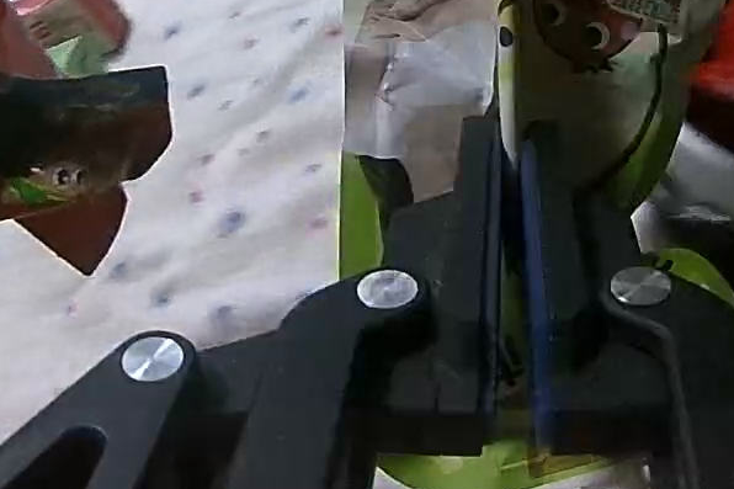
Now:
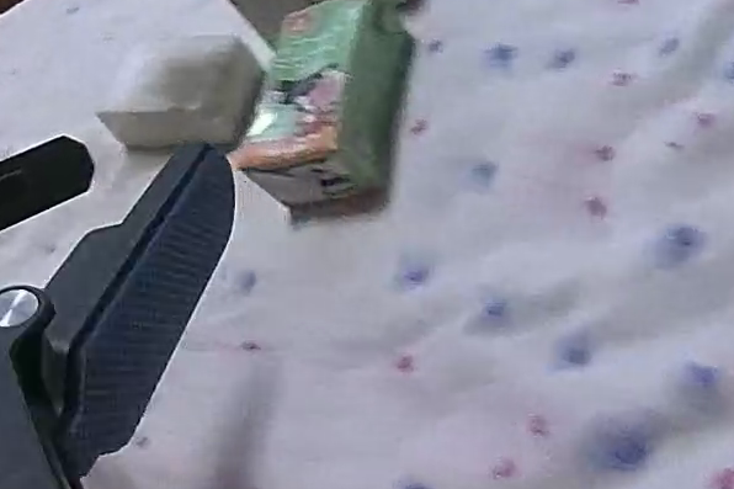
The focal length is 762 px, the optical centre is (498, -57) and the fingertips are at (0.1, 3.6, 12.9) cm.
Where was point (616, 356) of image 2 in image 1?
[183, 299]
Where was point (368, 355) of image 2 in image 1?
[53, 305]
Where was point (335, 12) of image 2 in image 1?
[53, 58]
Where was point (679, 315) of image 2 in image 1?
[224, 272]
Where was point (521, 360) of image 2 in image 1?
[129, 303]
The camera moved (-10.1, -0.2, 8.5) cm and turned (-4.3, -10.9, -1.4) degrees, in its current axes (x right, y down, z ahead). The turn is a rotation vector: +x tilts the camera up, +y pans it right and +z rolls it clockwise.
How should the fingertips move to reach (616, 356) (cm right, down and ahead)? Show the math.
Same point in image 1: (183, 299)
Lens distortion: too large to triangulate
Estimated depth: about 17.9 cm
Right of the camera: about 3.1 cm
Down from the camera: about 11.0 cm
Offset = (right, down, depth) - fingertips = (3.1, 11.0, 17.9) - (0.1, 3.6, 12.9) = (3.0, 7.4, 5.0) cm
Would closing now pinch that exact spot? no
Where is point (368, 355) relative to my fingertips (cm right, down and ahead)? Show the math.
Same point in image 1: (53, 305)
Lens distortion: too large to triangulate
Estimated depth: about 21.4 cm
Right of the camera: about -4.1 cm
Down from the camera: about 13.1 cm
Offset = (right, down, depth) - fingertips = (-4.1, 13.1, 21.4) - (0.1, 3.6, 12.9) = (-4.2, 9.5, 8.5) cm
Would closing now pinch that exact spot? no
